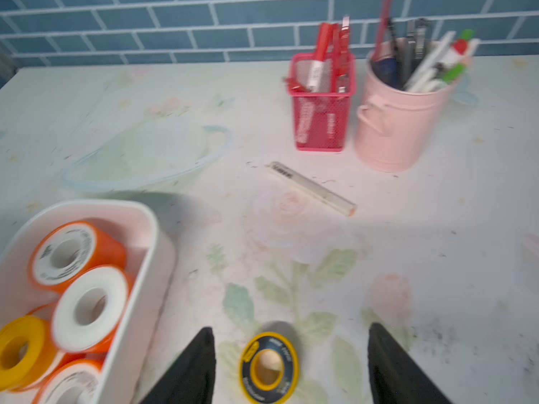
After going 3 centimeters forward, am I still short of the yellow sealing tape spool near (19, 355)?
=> yes
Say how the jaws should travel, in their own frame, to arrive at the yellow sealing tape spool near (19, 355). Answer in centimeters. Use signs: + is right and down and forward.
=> [-26.0, 14.6, 8.1]
